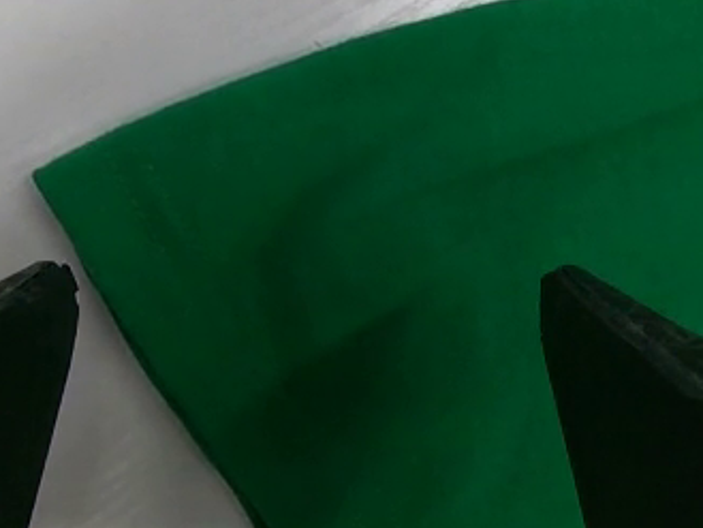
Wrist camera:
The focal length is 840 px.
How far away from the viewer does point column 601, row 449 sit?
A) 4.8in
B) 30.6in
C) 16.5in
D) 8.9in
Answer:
A)
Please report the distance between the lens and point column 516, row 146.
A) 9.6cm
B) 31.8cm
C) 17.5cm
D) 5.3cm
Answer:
C)
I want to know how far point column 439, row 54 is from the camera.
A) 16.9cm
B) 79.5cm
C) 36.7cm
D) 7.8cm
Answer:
A)
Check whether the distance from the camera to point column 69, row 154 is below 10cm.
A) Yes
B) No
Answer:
B)
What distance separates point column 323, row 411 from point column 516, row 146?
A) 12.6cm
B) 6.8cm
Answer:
B)
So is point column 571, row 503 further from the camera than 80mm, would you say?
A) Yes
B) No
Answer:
A)
